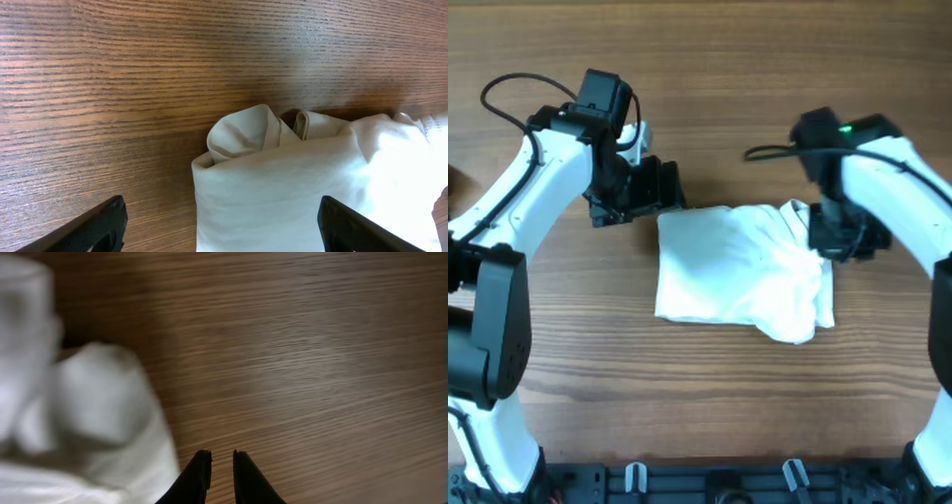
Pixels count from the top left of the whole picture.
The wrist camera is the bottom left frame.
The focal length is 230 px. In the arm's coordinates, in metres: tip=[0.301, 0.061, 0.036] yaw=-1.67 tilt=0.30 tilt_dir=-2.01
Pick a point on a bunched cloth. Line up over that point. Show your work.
Bunched cloth: at (92, 406)
Where the gripper would land: (199, 396)
Gap right in the picture ≈ -0.057 m
Gap up in the picture ≈ 0.006 m (measured parallel to the ground, though from here the point appears below the landing spot)
Picture right, in the arm's axes = (cos(yaw), sin(yaw)) = (cos(-1.67), sin(-1.67)) = (-0.099, -0.995)
Picture up, in the arm's axes = (-sin(yaw), cos(yaw)) = (0.995, -0.099)
Move = gap right × picture right + gap up × picture up = -0.057 × (-0.099, -0.995) + 0.006 × (0.995, -0.099) = (0.012, 0.056) m
Goal = tip + move = (0.301, 0.061) + (0.012, 0.056) = (0.313, 0.117) m
Distance to move = √(0.012² + 0.056²) = 0.057 m
Lined up before the move (within 0.02 m)? 0.057 ≥ 0.02, so no
